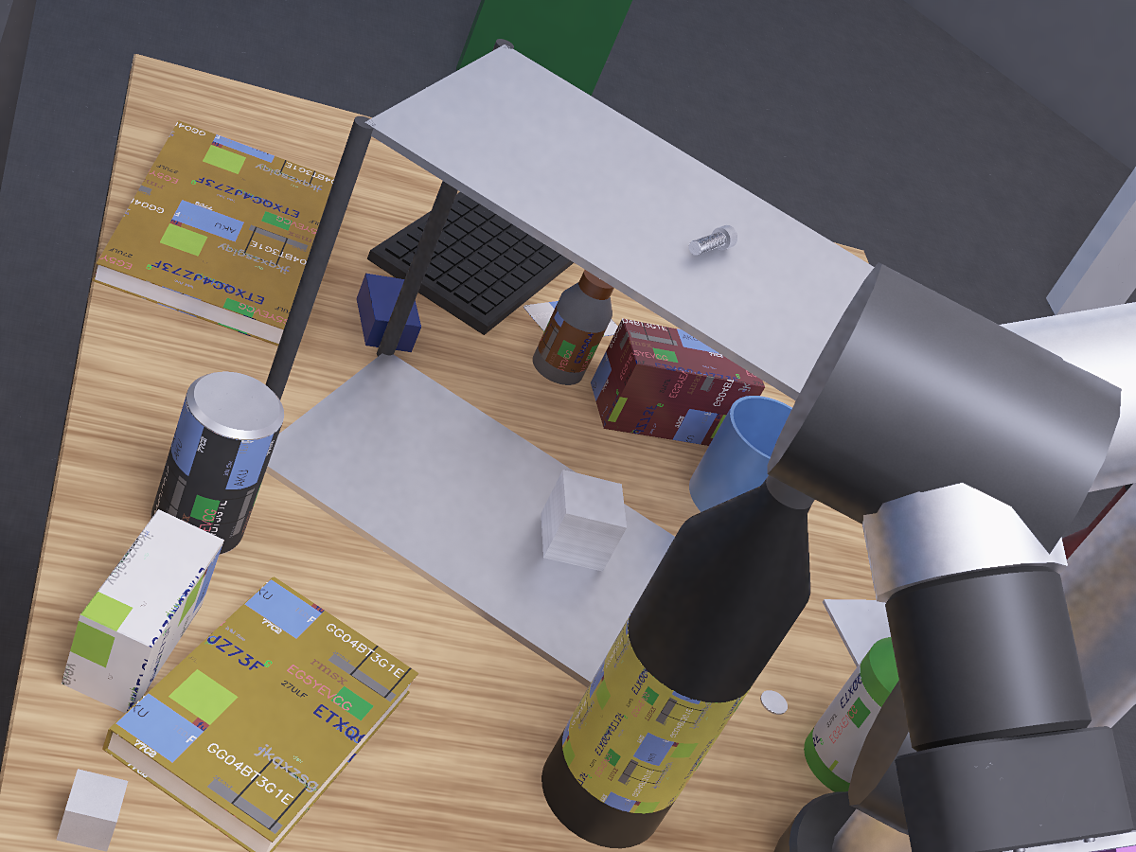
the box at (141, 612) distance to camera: 1.01 meters.
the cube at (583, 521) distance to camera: 1.25 meters.
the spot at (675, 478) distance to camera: 1.42 meters.
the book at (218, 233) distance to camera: 1.41 meters.
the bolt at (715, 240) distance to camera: 1.09 meters.
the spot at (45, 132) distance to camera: 2.70 meters.
